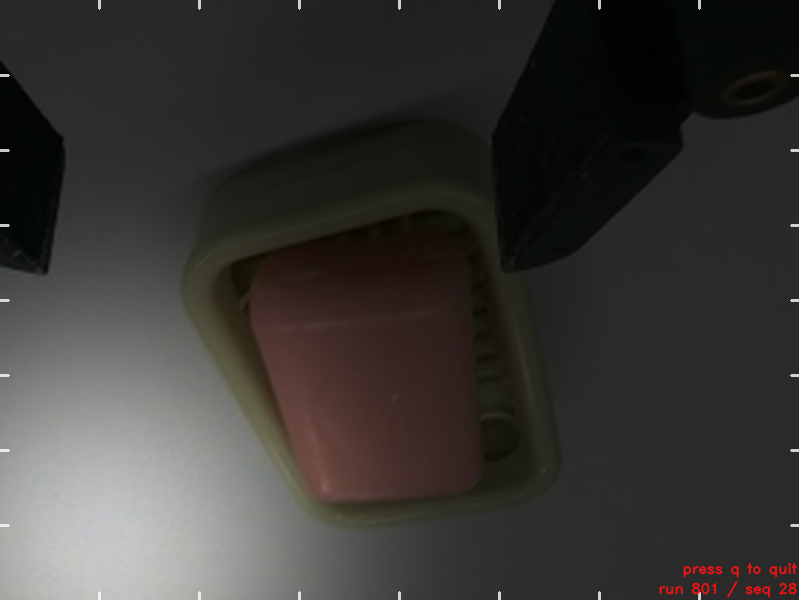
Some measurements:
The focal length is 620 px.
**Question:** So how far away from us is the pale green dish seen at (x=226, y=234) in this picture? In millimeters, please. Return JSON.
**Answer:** {"estimate_mm": 148}

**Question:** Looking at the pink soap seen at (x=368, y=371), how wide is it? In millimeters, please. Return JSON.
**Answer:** {"estimate_mm": 51}

